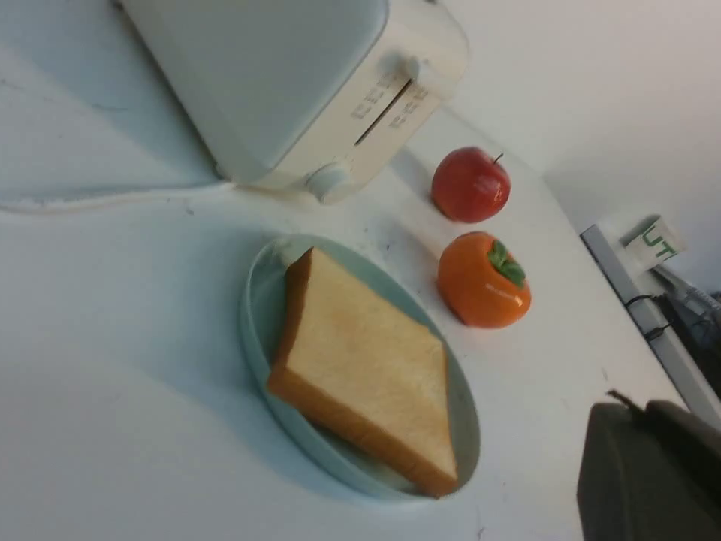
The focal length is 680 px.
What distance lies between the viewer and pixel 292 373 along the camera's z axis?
309 millimetres

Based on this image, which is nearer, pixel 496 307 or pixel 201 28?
pixel 201 28

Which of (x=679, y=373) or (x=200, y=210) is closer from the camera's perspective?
(x=200, y=210)

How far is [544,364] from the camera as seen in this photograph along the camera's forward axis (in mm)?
629

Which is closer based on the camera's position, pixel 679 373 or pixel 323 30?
pixel 323 30

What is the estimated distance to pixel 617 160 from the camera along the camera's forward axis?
3.810 feet

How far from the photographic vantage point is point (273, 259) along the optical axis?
1.293ft

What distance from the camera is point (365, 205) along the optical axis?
55.8cm

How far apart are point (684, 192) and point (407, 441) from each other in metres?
1.129

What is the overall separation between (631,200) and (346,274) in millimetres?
999

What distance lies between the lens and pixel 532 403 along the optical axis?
0.561m

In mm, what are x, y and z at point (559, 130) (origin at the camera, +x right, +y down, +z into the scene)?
(315, -221, 1070)

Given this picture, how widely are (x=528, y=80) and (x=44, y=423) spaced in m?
0.876

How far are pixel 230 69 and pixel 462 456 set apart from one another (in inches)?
10.56

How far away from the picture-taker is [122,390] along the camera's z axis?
0.274 meters

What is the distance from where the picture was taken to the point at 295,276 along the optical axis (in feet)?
1.263

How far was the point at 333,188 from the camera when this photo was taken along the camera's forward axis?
44.4cm

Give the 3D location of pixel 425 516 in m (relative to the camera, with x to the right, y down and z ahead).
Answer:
(0.035, 0.133, 0.366)

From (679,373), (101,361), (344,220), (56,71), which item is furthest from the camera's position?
(679,373)

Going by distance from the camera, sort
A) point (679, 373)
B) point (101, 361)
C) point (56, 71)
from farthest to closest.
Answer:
point (679, 373), point (56, 71), point (101, 361)

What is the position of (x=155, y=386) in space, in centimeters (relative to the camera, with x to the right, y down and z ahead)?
(-8.6, 4.9, 28.7)

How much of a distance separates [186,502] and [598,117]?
0.977 m

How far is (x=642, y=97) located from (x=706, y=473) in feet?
3.572
